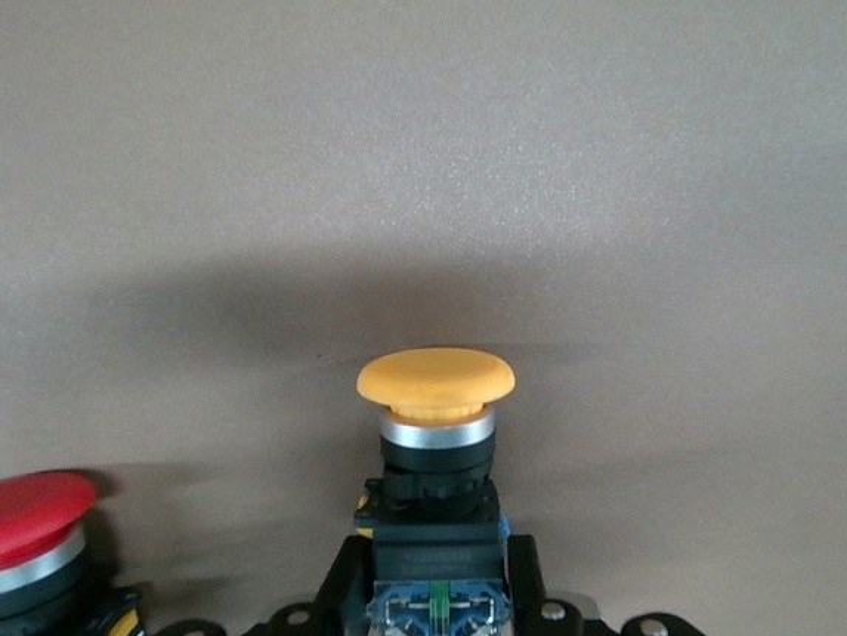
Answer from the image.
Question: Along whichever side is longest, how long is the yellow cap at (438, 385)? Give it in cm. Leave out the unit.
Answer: 4.1

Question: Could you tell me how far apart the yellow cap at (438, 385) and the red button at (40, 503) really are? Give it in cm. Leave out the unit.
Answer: 10.8

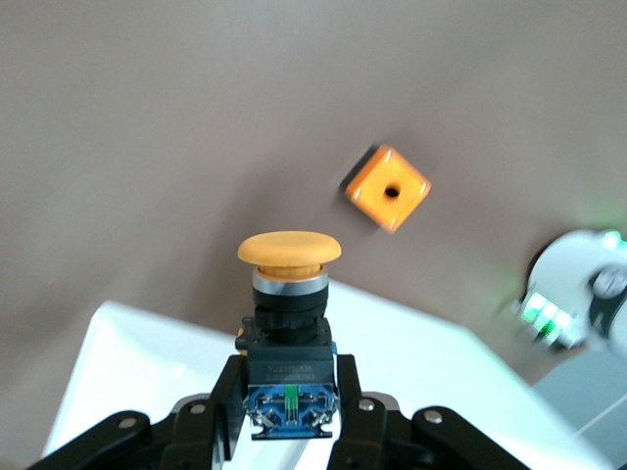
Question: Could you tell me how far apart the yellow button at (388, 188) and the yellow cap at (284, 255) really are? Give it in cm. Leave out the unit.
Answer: 36.0

